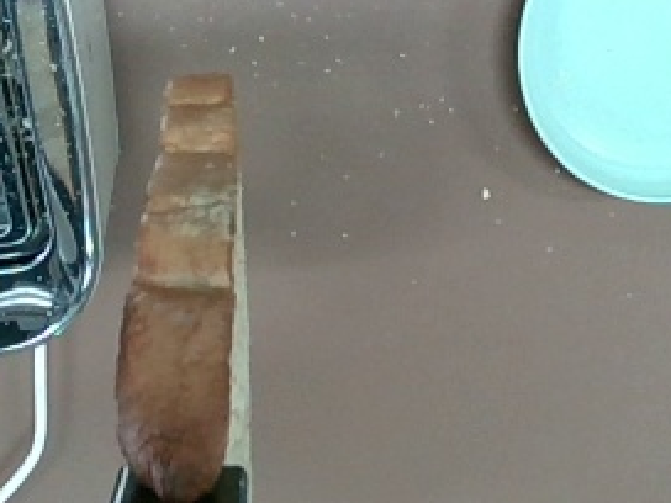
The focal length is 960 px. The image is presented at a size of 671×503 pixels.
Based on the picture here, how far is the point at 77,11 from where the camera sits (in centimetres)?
36.9

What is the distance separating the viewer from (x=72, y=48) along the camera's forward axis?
34.3 centimetres

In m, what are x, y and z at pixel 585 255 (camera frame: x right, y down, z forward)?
(0.155, 0.001, 0.620)

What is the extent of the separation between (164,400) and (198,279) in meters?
0.023

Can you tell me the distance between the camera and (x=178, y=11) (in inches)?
20.23

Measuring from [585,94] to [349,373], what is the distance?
8.88 inches

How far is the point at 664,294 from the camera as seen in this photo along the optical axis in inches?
25.26

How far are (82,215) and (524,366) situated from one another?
36.5 cm

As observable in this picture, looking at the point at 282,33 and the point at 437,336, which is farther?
the point at 437,336

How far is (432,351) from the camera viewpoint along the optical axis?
0.630 metres

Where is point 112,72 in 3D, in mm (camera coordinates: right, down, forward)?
(-124, -99, 516)

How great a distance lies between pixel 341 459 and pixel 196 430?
51.7 cm

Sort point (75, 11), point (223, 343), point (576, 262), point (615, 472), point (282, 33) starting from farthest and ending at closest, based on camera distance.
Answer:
point (615, 472)
point (576, 262)
point (282, 33)
point (75, 11)
point (223, 343)

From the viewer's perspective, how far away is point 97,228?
375 millimetres

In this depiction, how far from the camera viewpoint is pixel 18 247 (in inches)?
14.32

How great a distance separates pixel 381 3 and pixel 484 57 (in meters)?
0.070

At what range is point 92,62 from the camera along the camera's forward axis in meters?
0.404

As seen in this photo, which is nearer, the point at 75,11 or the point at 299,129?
the point at 75,11

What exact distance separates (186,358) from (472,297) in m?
0.481

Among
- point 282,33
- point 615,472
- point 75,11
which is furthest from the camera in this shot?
point 615,472

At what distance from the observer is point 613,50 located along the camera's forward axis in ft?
1.846

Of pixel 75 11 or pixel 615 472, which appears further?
pixel 615 472

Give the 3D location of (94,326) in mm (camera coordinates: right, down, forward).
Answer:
(-148, 46, 581)
